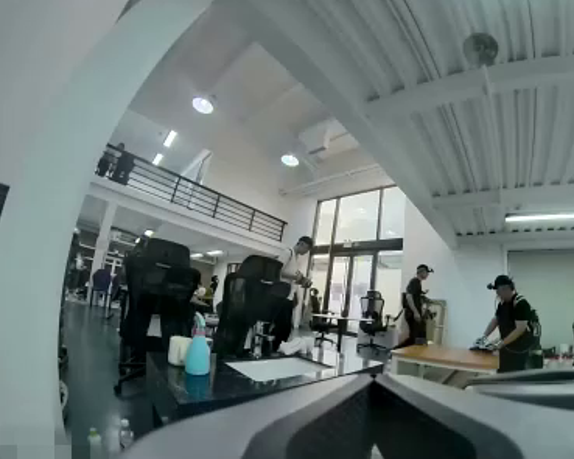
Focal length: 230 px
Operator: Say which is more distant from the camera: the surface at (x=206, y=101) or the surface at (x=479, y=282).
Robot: the surface at (x=206, y=101)
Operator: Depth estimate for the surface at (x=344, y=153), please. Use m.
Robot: 6.36 metres
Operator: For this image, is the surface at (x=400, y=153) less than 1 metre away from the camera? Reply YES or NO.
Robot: NO
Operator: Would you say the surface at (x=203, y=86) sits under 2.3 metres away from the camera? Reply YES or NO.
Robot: NO
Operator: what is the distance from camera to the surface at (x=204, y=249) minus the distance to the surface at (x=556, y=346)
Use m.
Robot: 5.58 metres
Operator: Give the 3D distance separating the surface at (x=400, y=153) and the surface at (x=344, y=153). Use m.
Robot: 4.35 metres
